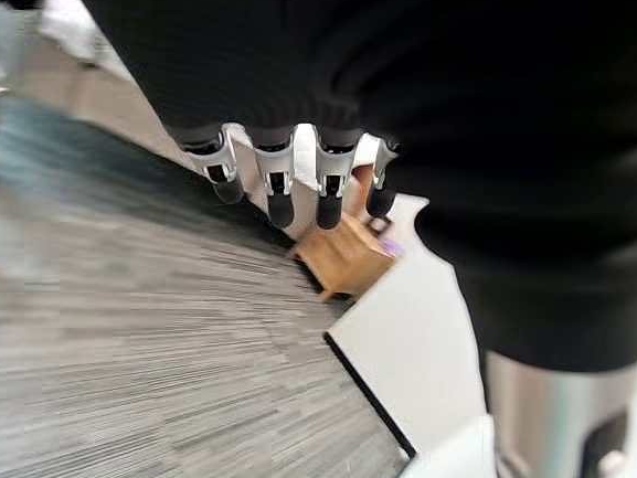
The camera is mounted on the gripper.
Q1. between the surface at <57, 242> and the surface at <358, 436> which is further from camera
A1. Looks like the surface at <358, 436>.

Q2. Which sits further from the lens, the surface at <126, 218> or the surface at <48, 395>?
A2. The surface at <126, 218>, I'd say.

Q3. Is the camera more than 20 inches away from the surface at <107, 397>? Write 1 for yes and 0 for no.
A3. 1

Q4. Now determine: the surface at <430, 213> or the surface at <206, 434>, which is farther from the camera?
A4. The surface at <206, 434> is the more distant one.

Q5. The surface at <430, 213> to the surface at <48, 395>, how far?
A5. Close to 32.2 inches.

